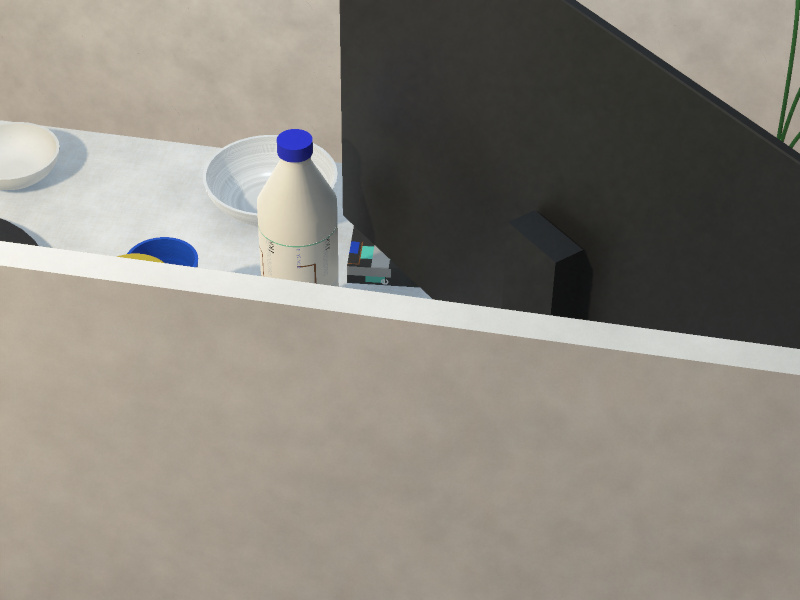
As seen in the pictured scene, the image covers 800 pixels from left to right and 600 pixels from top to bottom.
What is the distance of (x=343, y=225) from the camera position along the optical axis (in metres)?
1.645

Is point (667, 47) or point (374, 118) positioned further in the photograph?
point (667, 47)

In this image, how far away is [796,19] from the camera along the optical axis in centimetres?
148.0

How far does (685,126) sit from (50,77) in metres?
1.321

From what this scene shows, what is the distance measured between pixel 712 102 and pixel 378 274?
609 millimetres

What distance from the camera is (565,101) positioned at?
3.711 ft

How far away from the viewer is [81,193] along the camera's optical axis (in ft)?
5.509

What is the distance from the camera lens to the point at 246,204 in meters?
1.662

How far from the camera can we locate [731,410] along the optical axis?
2.903 ft

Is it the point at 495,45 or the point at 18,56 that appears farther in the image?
the point at 18,56

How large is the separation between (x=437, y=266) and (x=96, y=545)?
42.5 cm

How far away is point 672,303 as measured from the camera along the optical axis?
43.92 inches

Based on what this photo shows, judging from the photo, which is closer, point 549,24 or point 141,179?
point 549,24

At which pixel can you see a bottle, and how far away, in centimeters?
(298,217), 140.2 centimeters

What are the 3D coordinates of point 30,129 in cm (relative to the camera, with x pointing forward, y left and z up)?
(171.7, 38.1, 17.6)

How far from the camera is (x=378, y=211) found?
142.8cm

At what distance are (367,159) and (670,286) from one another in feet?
1.245

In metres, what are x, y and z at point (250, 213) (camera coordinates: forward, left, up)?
(1.595, 0.143, 0.083)
